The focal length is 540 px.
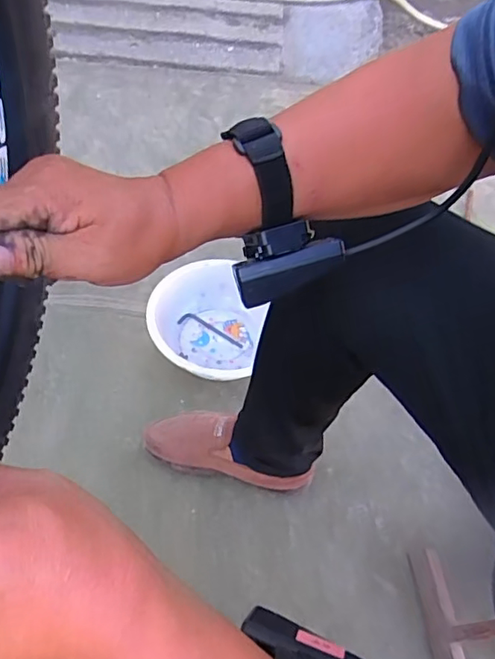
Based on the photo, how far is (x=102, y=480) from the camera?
30.35 inches

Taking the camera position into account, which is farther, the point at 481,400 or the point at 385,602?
the point at 385,602

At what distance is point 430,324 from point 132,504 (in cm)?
48.5

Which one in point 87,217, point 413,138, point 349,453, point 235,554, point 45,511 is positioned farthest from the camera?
point 349,453

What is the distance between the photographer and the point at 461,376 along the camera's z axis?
49.5cm

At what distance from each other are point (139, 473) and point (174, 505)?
74 millimetres

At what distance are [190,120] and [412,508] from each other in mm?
1097

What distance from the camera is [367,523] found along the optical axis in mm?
788

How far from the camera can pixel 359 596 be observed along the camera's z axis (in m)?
0.718

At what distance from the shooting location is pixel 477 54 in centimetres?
32.2

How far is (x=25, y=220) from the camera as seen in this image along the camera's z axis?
0.266m

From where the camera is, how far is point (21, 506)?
0.691 ft

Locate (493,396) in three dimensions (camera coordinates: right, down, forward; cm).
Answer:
(20.9, 6.3, 48.4)

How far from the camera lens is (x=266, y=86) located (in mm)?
1533

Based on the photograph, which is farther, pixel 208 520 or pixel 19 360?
pixel 208 520

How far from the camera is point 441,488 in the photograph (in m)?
0.880

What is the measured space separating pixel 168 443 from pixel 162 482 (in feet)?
0.207

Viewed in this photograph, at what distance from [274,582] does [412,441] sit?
1.115 feet

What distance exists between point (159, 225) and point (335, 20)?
1.514 metres

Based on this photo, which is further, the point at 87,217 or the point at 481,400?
the point at 481,400

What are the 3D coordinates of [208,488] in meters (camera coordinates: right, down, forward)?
(-0.061, 0.240, 0.777)

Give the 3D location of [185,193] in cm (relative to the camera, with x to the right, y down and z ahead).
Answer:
(-3.8, -7.6, 31.9)

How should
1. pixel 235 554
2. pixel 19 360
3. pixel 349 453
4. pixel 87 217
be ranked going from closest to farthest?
pixel 87 217 < pixel 19 360 < pixel 235 554 < pixel 349 453
